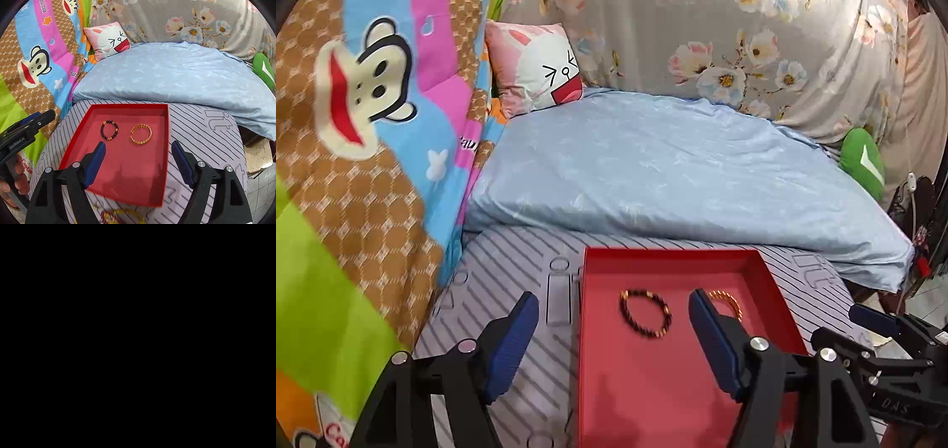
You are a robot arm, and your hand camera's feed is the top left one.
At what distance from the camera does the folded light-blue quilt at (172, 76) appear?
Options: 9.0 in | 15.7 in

15.7 in

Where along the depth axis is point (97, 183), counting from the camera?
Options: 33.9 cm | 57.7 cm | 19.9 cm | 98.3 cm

19.9 cm

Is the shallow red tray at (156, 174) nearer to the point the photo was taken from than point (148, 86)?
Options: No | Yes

Yes

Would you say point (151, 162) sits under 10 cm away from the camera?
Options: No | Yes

No

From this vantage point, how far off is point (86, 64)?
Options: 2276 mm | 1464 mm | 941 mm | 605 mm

605 mm

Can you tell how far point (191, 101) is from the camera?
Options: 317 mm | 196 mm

317 mm

